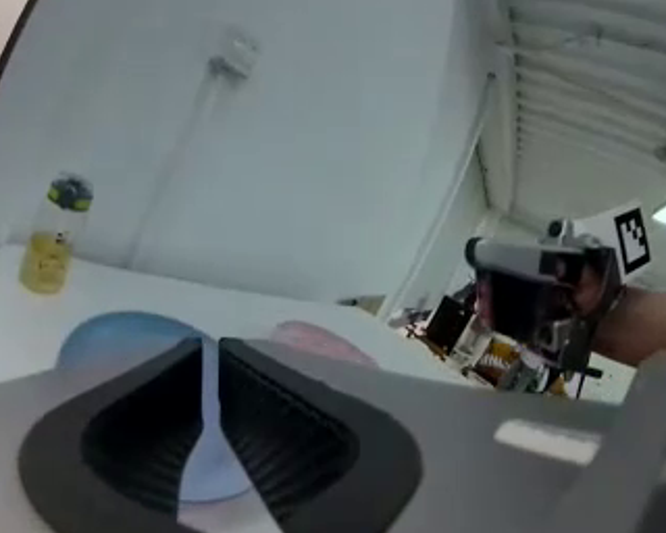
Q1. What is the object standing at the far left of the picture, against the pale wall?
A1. It is a clear bottle with a dark lid and yellowish liquid inside.

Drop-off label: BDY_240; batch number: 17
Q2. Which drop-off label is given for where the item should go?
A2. BDY_240

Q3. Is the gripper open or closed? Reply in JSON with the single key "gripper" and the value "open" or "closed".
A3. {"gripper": "closed"}

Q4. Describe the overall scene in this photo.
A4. A gripper's dark jaws fill the foreground, over a white table with rounded blue and pink items and a bottle on it. A pale wall rises behind the table. On the right, a person's arm is next to a handheld device with a black-and-white marker, with a cluttered area and a white ceiling beyond.

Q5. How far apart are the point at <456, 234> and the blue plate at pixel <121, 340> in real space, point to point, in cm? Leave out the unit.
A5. 388.9

